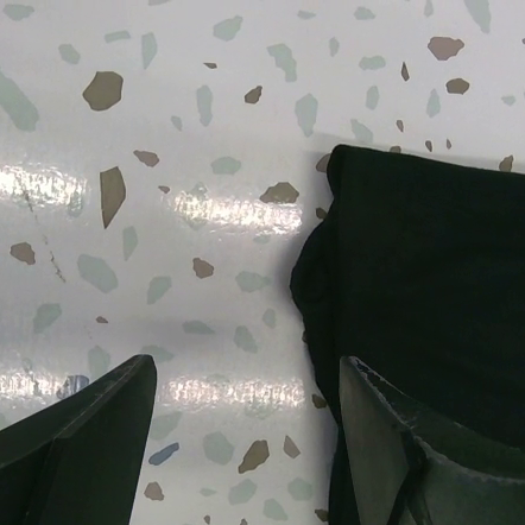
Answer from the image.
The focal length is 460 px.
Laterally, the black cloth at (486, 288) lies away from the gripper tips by 4.5 inches to the right.
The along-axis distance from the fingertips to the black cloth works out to 2.8 inches.
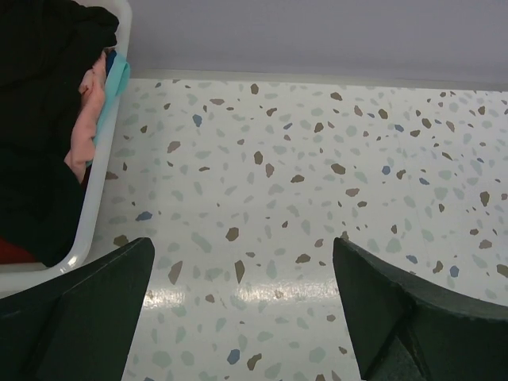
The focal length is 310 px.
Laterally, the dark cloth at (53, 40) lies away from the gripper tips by 7.3 inches to the left.
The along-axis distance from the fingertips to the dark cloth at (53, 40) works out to 8.8 inches.
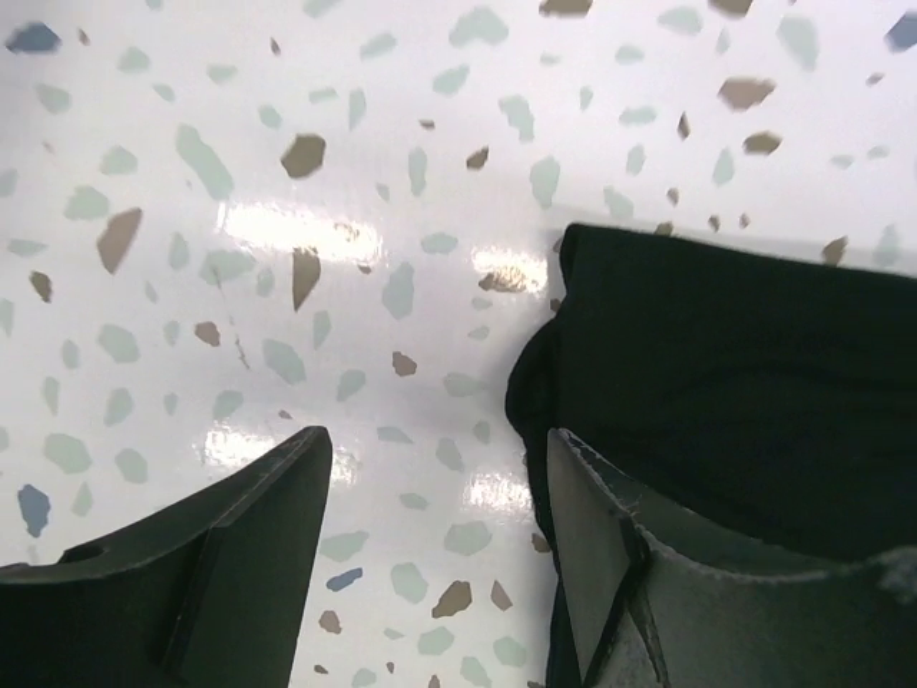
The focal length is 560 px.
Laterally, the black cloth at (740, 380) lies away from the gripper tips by 4.5 inches to the right.
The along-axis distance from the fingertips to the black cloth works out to 2.1 inches.
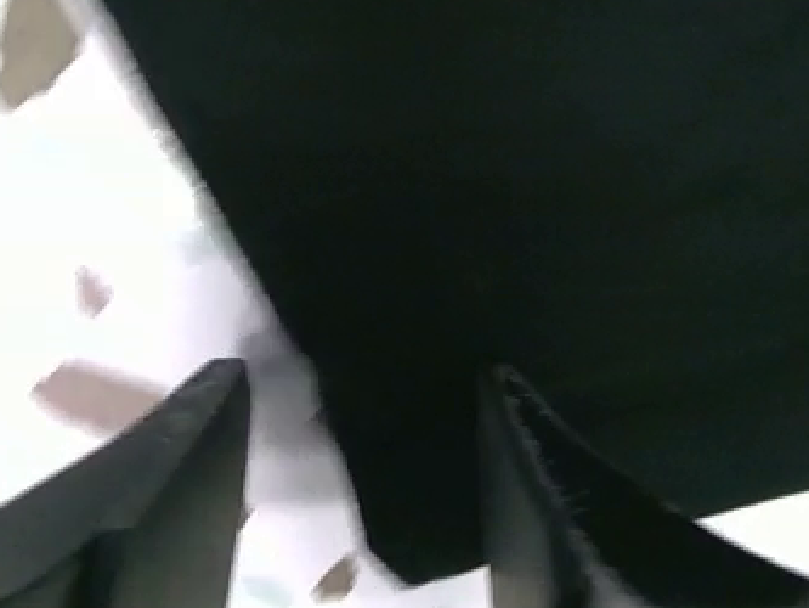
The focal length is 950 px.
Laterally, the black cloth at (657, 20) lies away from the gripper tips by 1.7 inches to the right.
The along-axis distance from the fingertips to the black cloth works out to 1.1 inches.
